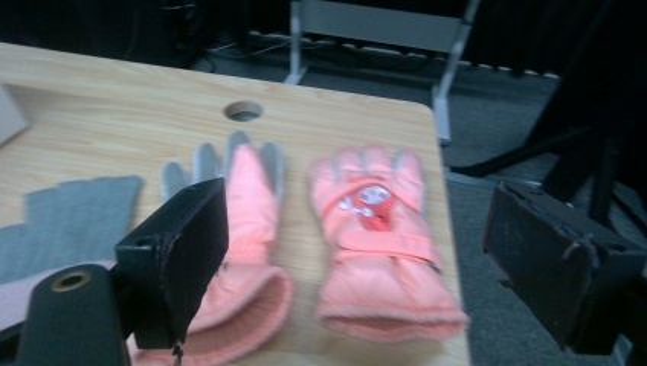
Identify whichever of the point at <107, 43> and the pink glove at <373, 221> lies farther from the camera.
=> The point at <107, 43> is farther.
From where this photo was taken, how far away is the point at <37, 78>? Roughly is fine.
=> Maybe 45 cm.
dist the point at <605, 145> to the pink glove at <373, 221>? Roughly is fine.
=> Approximately 112 cm.
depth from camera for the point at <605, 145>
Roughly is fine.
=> Roughly 101 cm.
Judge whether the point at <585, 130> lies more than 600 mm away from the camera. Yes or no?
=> yes
